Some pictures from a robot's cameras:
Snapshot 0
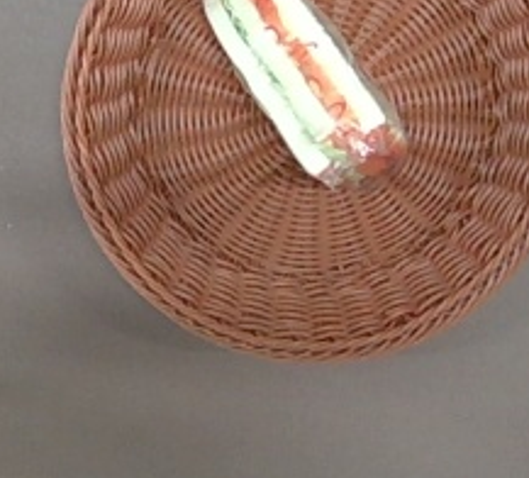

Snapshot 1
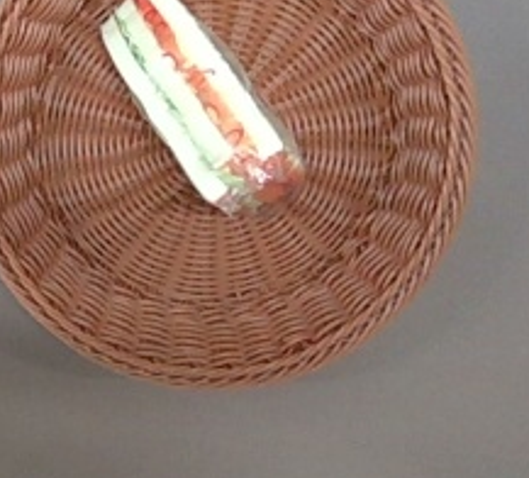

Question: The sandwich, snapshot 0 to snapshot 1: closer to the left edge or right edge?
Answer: left edge

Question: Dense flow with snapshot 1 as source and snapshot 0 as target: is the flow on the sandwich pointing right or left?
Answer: right

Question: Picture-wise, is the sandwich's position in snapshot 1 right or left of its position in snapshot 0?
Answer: left

